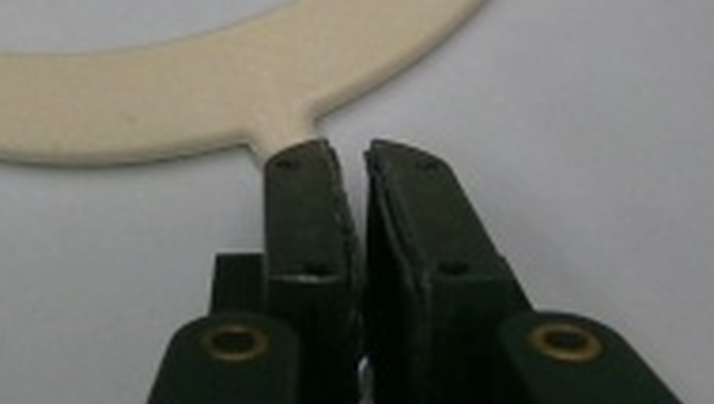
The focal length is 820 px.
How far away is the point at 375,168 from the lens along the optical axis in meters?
0.09

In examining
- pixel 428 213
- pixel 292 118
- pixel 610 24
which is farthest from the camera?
pixel 610 24

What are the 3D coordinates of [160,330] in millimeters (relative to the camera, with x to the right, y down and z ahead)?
(-22, 14, 91)

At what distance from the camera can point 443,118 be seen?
12.0 cm

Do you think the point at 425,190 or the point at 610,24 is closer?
the point at 425,190

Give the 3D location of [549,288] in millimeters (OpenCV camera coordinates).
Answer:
(25, 11, 111)

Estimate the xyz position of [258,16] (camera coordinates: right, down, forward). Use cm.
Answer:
(-1.5, -2.8, 12.3)

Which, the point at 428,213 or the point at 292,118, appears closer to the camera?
the point at 428,213

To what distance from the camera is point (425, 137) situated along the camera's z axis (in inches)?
4.69

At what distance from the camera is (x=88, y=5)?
12.5cm

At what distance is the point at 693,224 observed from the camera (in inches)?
4.55

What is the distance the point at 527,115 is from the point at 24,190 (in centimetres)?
7.3

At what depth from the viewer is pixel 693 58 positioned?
0.13m

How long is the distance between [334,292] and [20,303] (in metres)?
0.06

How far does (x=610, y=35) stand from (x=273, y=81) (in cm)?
5.2

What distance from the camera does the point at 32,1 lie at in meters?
0.12

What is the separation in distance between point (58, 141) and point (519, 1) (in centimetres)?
7.3

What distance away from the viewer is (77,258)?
110mm

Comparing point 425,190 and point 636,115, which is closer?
point 425,190

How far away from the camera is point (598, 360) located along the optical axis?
2.67 inches

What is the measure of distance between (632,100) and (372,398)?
6.3 cm

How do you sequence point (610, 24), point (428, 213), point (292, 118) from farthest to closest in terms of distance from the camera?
1. point (610, 24)
2. point (292, 118)
3. point (428, 213)

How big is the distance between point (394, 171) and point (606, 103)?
4.8 centimetres
